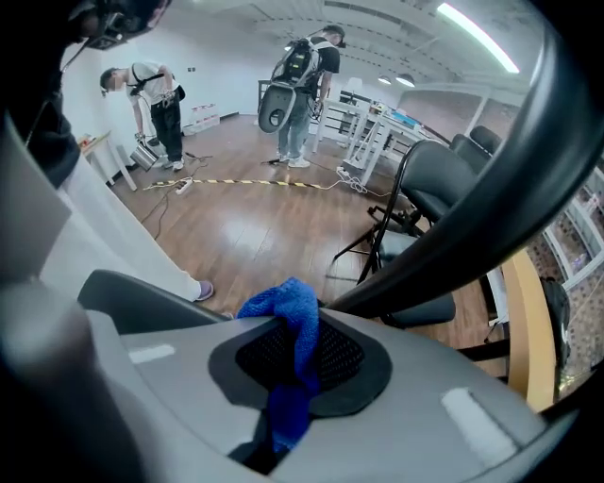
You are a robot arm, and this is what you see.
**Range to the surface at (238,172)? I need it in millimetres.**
1338 millimetres

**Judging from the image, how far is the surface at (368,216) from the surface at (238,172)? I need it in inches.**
54.0 inches

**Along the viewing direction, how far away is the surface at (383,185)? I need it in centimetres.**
163.0 centimetres

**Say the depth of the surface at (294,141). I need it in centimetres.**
135.9 centimetres

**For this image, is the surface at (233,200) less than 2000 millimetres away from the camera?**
yes

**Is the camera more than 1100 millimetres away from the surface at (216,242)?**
no

